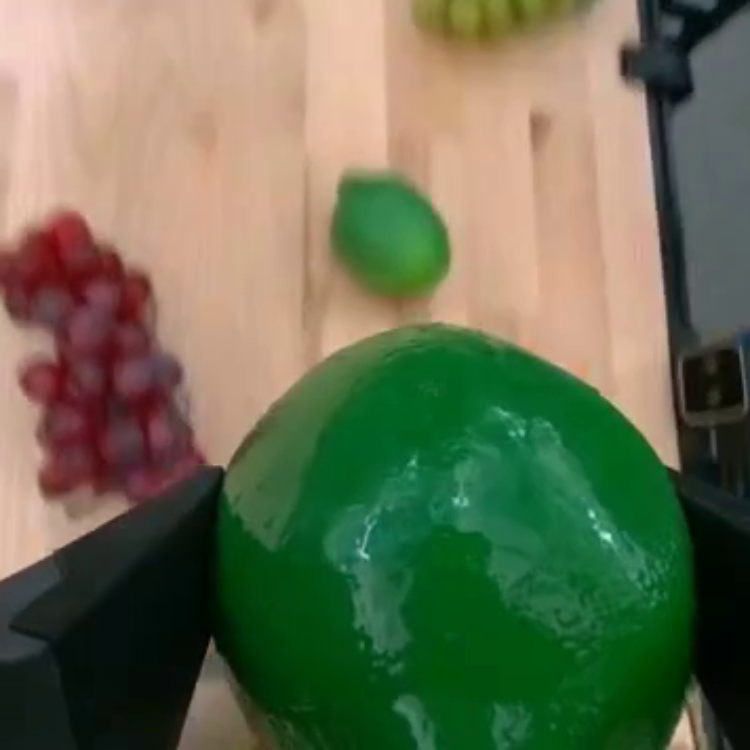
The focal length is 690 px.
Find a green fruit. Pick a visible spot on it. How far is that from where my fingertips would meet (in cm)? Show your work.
Where the fingertips would meet: at (433, 496), depth ~ 11.0 cm
Green fruit: at (456, 567), depth ~ 6.9 cm
Forward = object depth - fingertip depth = 6.9 - 11.0 = -4.1 cm
Right of the fingertips ~ -0.1 cm
Down from the fingertips ~ 0.0 cm
Distance = sqrt(forward**2 + right**2 + down**2) = sqrt((-4.1)**2 + (-0.1)**2 + 0.0**2) = 4.1 cm
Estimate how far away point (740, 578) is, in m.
0.078
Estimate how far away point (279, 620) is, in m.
0.074
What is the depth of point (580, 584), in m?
0.070
